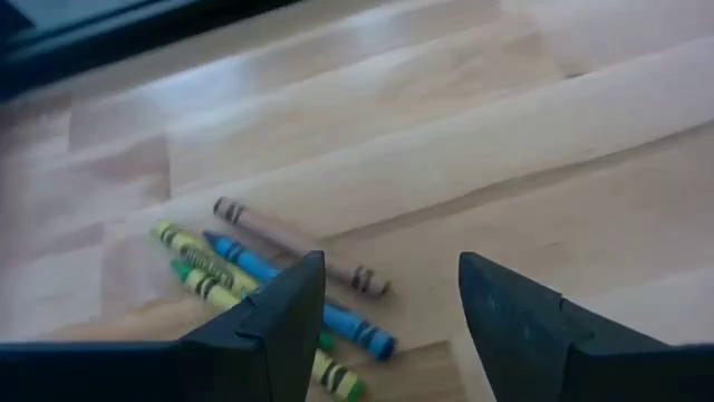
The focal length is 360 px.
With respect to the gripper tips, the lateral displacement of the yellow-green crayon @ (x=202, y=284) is 7cm to the left.
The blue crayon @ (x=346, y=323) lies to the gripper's left.
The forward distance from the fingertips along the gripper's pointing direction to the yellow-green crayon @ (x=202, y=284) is 3cm.
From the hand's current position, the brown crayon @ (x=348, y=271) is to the left.
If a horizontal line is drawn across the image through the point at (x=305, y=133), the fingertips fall below it.
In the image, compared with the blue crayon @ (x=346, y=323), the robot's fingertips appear higher.
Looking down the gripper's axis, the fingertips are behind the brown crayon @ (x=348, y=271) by 3cm.
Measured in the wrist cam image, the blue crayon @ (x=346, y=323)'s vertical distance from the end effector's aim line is 3cm down.
